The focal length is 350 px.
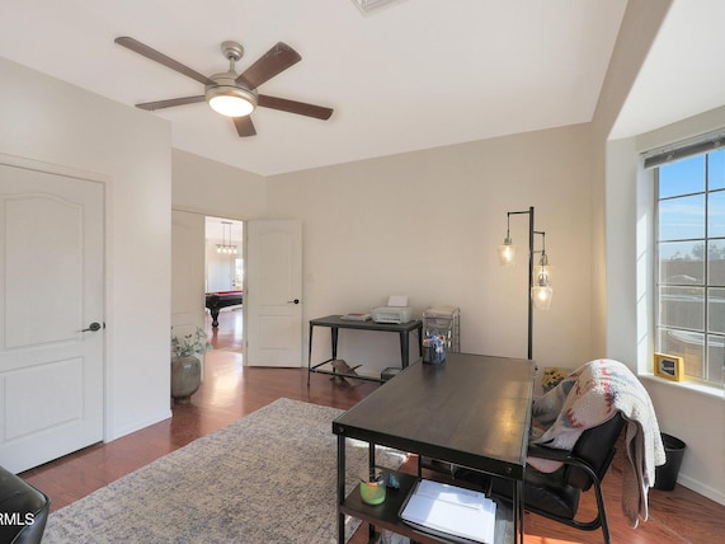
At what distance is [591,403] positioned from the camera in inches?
58.3

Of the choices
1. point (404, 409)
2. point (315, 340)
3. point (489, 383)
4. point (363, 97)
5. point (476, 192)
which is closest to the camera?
point (404, 409)

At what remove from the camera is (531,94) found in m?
2.82

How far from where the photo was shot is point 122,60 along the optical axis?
2.24 m

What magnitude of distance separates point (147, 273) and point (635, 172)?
3837 mm

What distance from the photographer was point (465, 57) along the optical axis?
2304mm

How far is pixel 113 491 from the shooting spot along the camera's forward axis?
2074mm

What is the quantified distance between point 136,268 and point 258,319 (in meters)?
2.11

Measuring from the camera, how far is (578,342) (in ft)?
11.2

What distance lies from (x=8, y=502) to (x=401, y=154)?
13.4 ft

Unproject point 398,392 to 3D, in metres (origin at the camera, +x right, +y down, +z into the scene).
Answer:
(0.18, 0.62, 1.84)

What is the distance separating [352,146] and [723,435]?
3702 mm

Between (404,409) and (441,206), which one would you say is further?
(441,206)

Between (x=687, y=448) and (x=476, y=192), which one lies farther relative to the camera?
(x=476, y=192)

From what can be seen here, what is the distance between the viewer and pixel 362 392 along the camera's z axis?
12.9ft

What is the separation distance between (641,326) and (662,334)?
127mm

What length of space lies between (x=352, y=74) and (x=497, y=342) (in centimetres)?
286

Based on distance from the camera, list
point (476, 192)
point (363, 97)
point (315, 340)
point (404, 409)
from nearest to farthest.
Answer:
point (404, 409) < point (363, 97) < point (476, 192) < point (315, 340)

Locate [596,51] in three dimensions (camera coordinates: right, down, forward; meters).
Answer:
(1.44, -1.37, 2.26)

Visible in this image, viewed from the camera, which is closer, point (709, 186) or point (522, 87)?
point (709, 186)

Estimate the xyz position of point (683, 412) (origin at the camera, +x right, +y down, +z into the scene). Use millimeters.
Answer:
(1962, 860, 2253)

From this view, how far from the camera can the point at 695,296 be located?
90.0 inches

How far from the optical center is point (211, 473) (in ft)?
7.49
